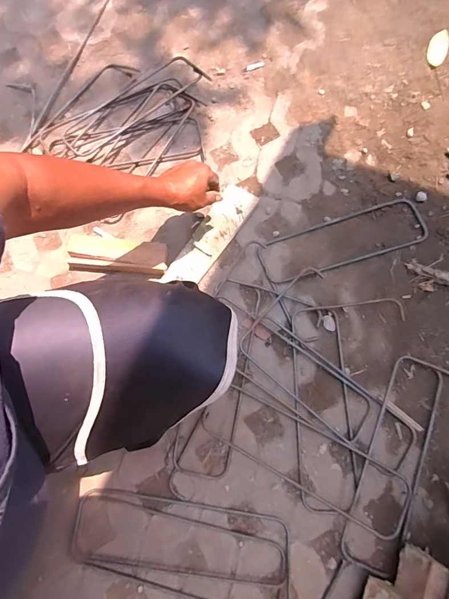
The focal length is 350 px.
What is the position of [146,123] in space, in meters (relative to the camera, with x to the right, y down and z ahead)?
(-0.178, -0.403, 0.774)

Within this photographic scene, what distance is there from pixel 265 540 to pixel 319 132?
2.642 ft

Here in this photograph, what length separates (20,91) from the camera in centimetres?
80.6

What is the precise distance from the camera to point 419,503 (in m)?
0.616

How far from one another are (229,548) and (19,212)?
0.589 meters

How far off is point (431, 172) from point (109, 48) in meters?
0.818

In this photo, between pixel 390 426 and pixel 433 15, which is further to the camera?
pixel 433 15

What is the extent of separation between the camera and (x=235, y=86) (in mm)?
809

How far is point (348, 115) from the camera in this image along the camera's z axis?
0.792m

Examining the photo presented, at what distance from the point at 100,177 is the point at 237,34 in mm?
679

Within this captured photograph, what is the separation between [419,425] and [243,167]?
0.606 m

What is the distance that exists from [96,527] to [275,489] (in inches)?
11.94

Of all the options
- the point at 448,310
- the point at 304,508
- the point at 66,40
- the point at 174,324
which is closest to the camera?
the point at 174,324

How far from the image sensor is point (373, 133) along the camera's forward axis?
0.783 metres

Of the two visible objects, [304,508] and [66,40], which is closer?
[304,508]

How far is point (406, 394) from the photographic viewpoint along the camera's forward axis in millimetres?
655

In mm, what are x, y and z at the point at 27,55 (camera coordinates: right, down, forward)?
(-495, -615, 837)

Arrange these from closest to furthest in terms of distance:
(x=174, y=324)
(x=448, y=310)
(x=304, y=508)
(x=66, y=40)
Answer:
(x=174, y=324), (x=304, y=508), (x=448, y=310), (x=66, y=40)

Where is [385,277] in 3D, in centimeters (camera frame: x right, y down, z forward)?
(31.6, -4.8, 70.6)

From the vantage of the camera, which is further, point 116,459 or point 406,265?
point 406,265

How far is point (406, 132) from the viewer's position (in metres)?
0.786

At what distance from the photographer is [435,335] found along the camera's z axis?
678 millimetres

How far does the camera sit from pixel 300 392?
0.647 metres
